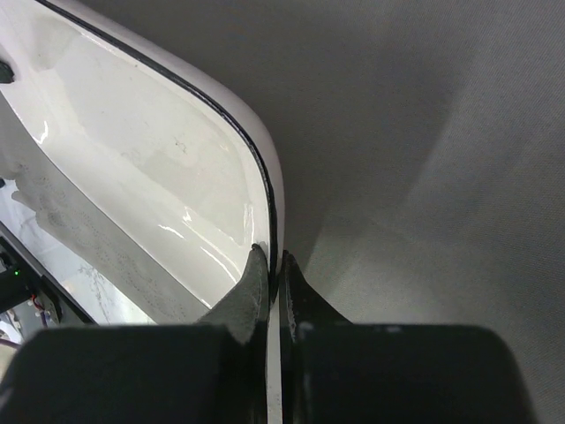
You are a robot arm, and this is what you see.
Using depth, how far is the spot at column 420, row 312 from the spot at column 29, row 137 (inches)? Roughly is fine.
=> About 14 inches, straight-line.
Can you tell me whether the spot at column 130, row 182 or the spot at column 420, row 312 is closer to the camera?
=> Should be the spot at column 420, row 312.
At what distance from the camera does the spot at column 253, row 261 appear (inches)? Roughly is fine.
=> It's 5 inches away.
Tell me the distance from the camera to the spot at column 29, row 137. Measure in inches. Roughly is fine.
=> Looks like 13 inches.
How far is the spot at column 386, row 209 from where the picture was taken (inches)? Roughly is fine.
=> Maybe 5 inches.
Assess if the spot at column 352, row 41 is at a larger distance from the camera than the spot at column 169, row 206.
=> No.
